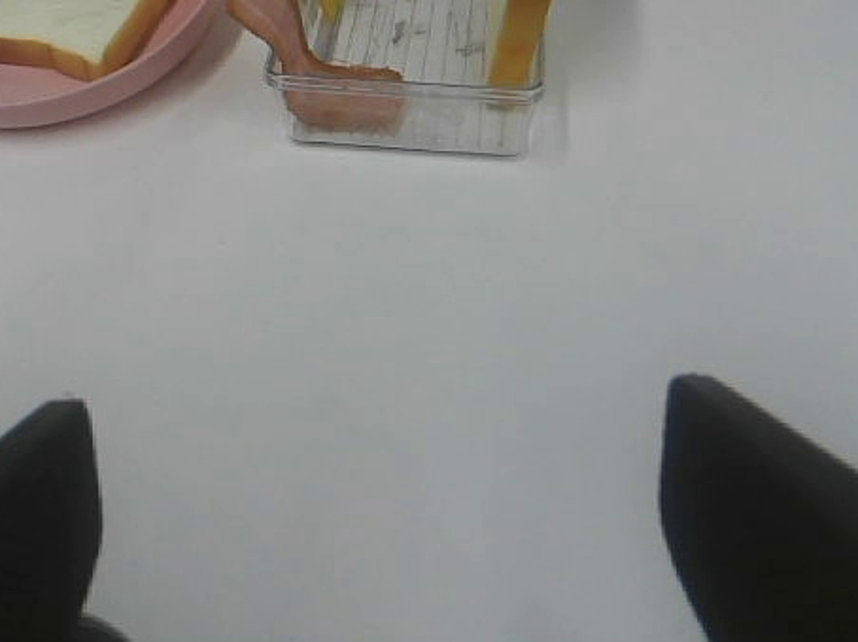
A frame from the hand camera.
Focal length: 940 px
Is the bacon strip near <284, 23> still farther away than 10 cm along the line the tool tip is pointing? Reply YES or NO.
YES
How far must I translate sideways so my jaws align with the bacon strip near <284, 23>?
Left 3.2 cm
